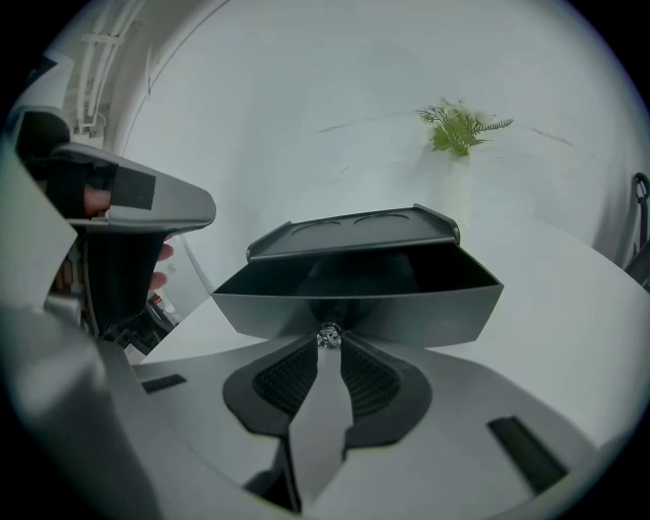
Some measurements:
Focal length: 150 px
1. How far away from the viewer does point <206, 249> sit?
77.6 centimetres
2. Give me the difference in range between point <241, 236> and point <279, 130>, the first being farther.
24.8 centimetres
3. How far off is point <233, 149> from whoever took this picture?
46.5 centimetres
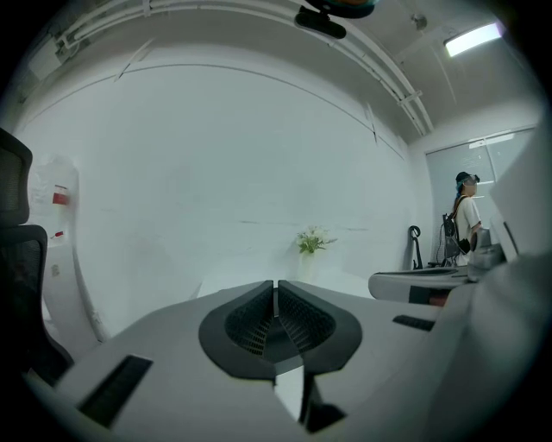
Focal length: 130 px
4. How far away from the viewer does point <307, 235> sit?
60.1 centimetres
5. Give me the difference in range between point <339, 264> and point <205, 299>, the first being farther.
77.5 centimetres
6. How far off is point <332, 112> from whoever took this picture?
85.4 centimetres
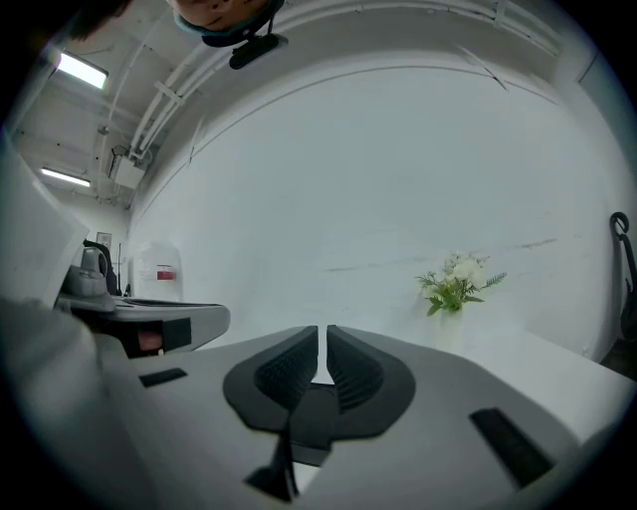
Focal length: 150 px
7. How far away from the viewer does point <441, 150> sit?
40.1 centimetres
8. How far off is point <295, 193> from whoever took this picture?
56.3 centimetres
